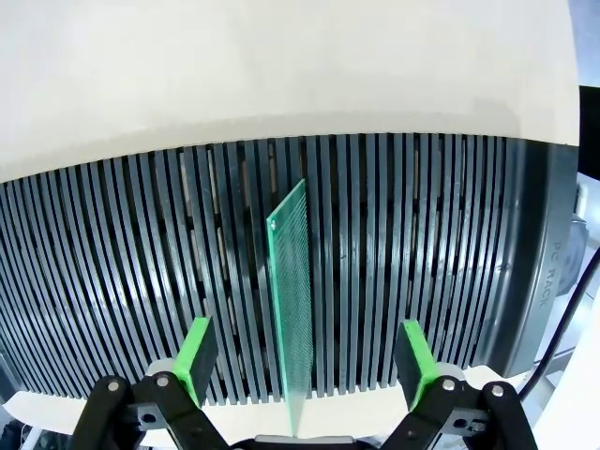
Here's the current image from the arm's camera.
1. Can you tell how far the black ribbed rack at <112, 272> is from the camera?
17.9 centimetres
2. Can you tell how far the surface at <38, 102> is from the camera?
16.0 centimetres
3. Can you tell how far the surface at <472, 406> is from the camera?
8.4 centimetres
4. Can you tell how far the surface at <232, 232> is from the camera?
18.2 centimetres
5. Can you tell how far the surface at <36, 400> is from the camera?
23.5 centimetres
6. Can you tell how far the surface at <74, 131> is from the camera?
17.1 centimetres
